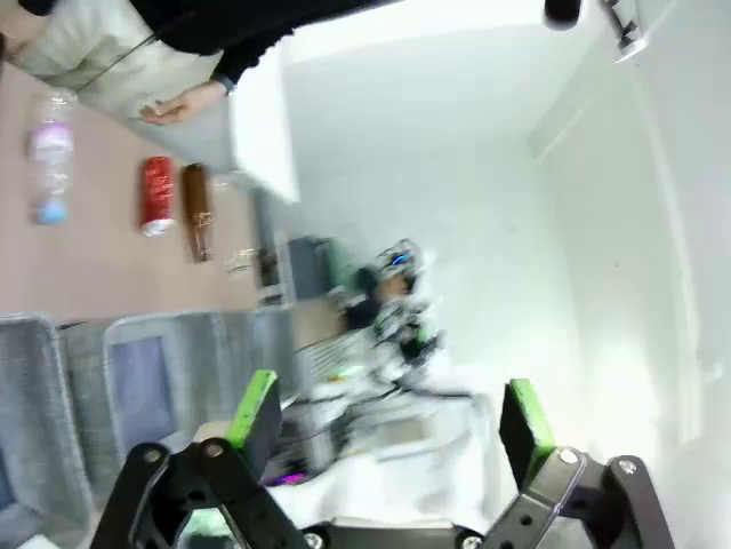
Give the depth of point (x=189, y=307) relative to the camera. approx. 0.73 m
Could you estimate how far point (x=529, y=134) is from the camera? approx. 3.05 m
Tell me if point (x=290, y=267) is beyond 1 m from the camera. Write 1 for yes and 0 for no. 1
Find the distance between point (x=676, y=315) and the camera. approx. 1.74 m
